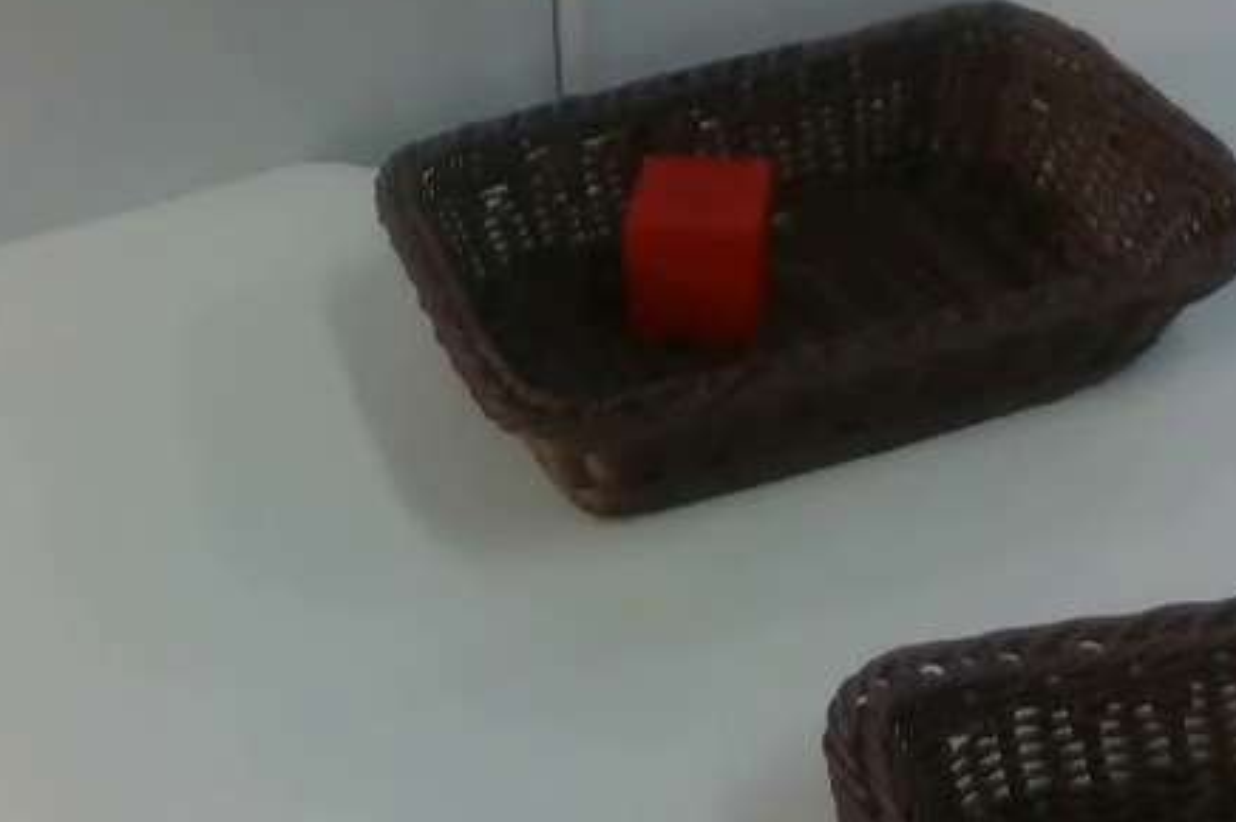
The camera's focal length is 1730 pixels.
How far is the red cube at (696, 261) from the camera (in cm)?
64.0
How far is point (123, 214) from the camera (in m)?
0.79
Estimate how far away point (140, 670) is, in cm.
59.2
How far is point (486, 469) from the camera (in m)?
0.65
